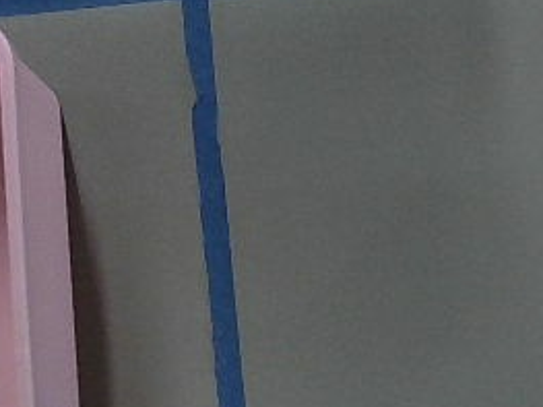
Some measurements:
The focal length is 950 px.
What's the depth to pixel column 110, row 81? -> 360 millimeters.
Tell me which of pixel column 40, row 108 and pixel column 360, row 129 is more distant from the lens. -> Pixel column 360, row 129.
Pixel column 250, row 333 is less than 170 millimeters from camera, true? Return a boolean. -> False
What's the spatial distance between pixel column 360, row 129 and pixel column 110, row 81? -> 97 millimeters.
